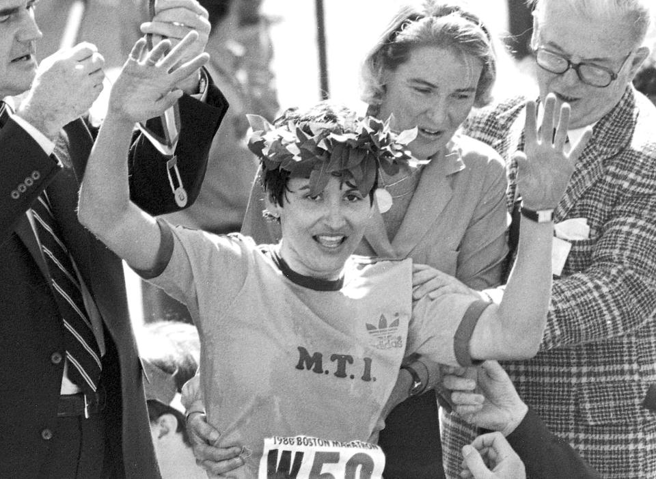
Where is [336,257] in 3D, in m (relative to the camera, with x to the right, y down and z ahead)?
(0.02, 0.05, 6.19)

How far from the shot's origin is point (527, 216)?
19.9 ft

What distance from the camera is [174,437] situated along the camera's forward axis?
852 centimetres

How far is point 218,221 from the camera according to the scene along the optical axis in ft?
41.1

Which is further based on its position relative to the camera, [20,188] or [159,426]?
[159,426]

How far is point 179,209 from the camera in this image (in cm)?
627

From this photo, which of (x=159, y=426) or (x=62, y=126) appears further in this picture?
(x=159, y=426)

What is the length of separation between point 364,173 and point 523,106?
204 cm

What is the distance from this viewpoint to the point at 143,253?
223 inches

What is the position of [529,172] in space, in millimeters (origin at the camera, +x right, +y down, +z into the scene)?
(525, -174, 6016)

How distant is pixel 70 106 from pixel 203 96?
2.60 feet

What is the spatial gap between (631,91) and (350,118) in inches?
71.2

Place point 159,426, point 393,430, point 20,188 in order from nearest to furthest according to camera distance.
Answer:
point 20,188 < point 393,430 < point 159,426

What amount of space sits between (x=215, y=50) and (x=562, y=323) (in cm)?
614

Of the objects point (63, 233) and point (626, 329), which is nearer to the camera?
point (63, 233)

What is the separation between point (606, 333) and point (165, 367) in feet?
6.78

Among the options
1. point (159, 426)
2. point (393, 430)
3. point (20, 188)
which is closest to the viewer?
point (20, 188)

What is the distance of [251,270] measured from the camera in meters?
6.14

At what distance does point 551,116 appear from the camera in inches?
236

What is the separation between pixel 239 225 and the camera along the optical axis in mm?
12617

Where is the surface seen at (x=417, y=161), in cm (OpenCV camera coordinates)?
(25, -22, 646)

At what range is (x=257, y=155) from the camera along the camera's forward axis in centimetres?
641

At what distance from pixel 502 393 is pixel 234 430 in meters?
1.17
